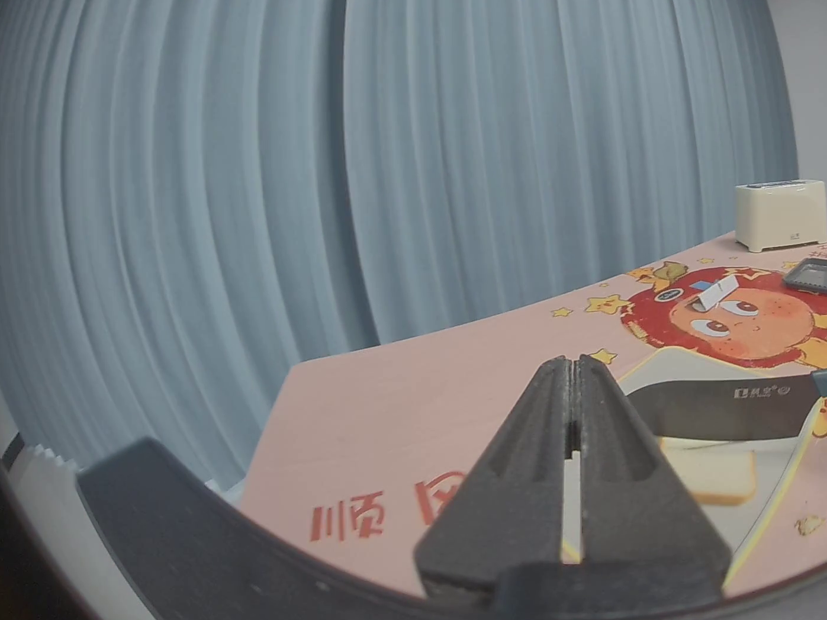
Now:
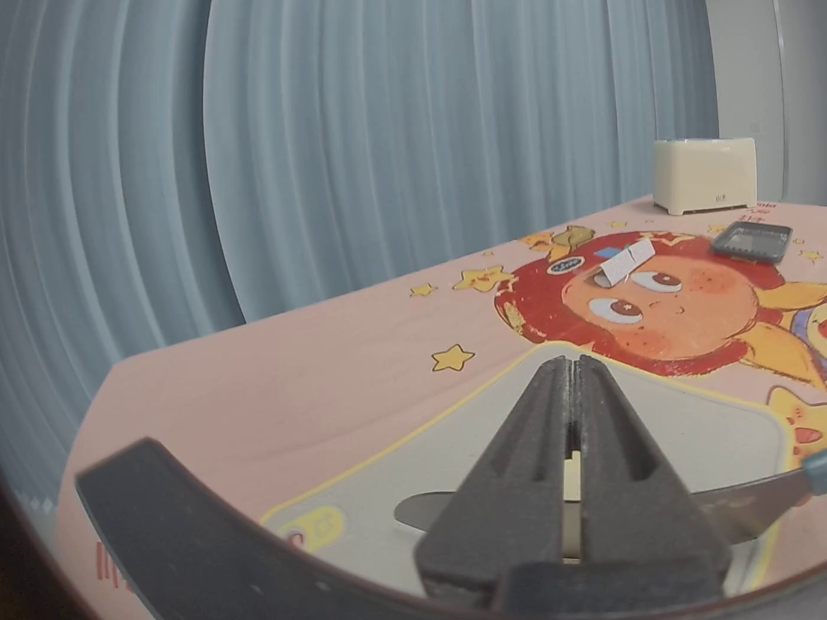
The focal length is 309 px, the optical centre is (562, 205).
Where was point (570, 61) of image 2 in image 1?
[652, 105]
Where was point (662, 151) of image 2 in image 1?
[742, 195]
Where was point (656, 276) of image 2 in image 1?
[739, 304]
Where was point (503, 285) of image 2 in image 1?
[624, 309]
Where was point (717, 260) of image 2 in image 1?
[787, 291]
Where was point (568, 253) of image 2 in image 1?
[668, 285]
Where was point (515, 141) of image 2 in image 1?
[608, 182]
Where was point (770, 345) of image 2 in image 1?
[817, 352]
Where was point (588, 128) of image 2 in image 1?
[672, 165]
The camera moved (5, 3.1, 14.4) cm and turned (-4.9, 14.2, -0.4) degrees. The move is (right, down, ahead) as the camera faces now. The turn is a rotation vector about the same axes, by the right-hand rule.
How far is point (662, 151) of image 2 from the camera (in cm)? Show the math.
Same point in image 1: (742, 195)
Lens distortion: too large to triangulate
Estimated depth: about 66.9 cm
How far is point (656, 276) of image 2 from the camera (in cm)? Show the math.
Same point in image 1: (739, 304)
Lens distortion: too large to triangulate
Estimated depth: about 36.5 cm
